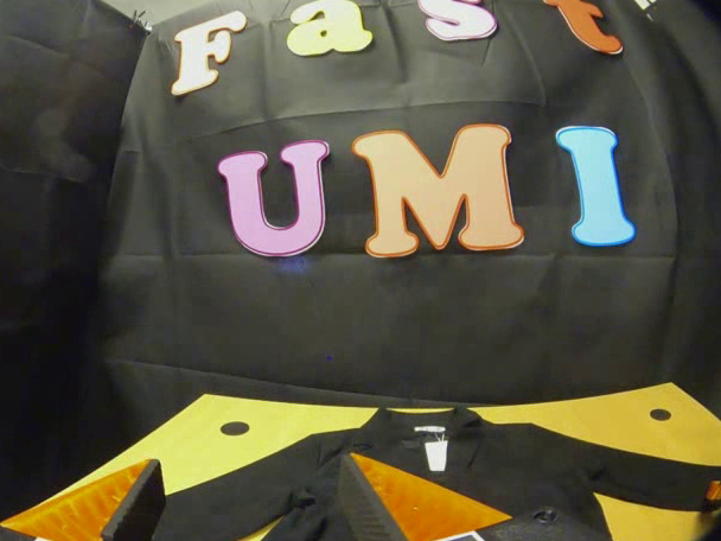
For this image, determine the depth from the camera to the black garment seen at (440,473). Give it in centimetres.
41.7 centimetres
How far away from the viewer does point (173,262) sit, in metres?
0.910 metres
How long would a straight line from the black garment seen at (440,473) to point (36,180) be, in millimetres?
1011 millimetres
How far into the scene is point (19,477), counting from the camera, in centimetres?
45.2 centimetres
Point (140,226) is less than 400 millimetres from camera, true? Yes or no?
No
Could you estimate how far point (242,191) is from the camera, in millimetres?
878 millimetres
